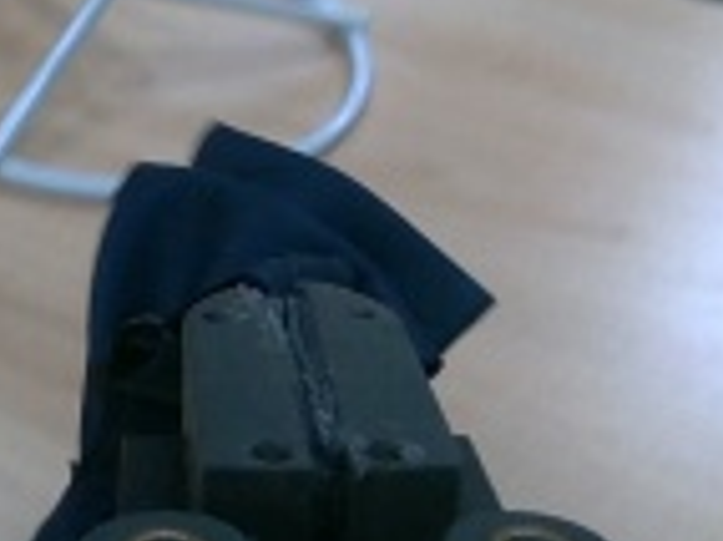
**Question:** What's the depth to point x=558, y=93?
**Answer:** 32.8 cm

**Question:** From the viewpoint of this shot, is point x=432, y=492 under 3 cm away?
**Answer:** no

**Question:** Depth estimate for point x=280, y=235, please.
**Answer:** 13.9 cm

